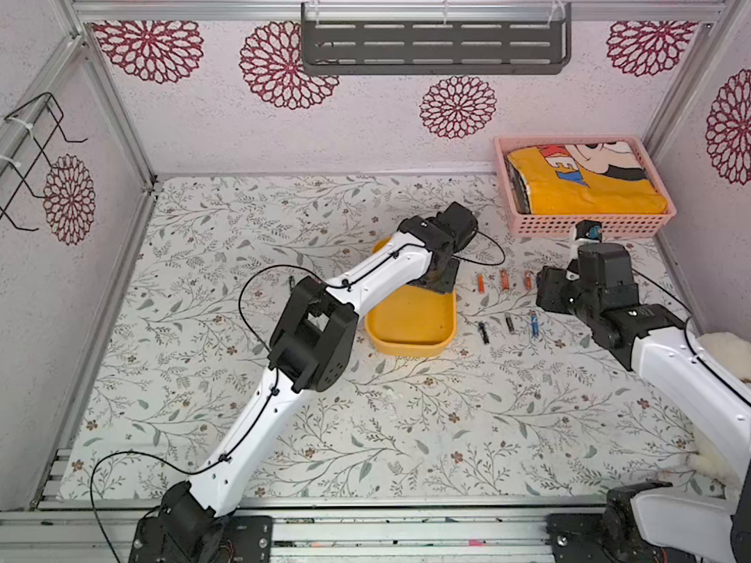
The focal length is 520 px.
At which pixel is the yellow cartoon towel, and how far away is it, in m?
(587, 178), 1.132 m
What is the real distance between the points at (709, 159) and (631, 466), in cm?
61.7
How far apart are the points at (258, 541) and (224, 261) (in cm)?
52.7
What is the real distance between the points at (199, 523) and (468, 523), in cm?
39.6
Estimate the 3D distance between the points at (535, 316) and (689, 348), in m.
0.443
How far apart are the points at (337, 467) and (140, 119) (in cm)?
84.1
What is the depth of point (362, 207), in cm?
118.3
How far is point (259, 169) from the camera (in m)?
1.268
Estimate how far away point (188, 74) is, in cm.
107.1
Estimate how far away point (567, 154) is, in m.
1.176
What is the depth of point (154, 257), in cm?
109.8
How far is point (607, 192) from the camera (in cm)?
109.5
